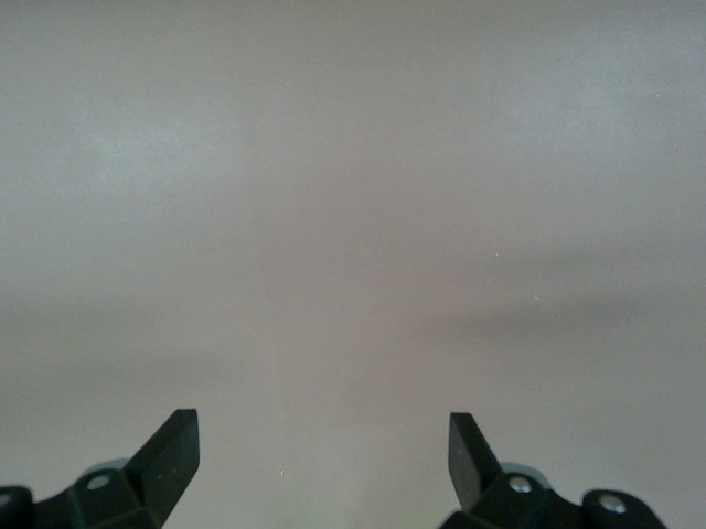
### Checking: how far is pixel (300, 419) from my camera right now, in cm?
about 59.0 cm

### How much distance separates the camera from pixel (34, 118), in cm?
about 51.6 cm

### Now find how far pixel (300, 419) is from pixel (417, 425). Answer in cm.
about 16.2 cm

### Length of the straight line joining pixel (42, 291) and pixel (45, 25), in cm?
about 32.5 cm

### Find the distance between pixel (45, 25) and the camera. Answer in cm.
about 49.6 cm

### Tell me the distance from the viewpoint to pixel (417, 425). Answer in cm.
about 59.1 cm

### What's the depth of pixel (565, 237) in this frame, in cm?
about 54.0 cm

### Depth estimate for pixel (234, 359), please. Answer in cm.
about 57.4 cm

